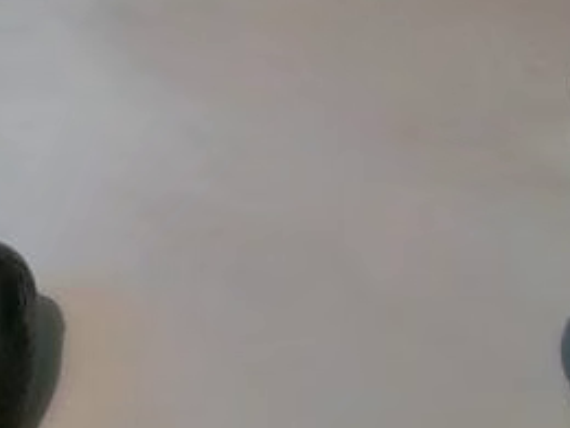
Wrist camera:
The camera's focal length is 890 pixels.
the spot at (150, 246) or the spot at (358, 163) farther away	spot at (358, 163)
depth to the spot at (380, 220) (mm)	141
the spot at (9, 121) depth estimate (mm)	151
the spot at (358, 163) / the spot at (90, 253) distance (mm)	51
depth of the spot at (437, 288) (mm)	129
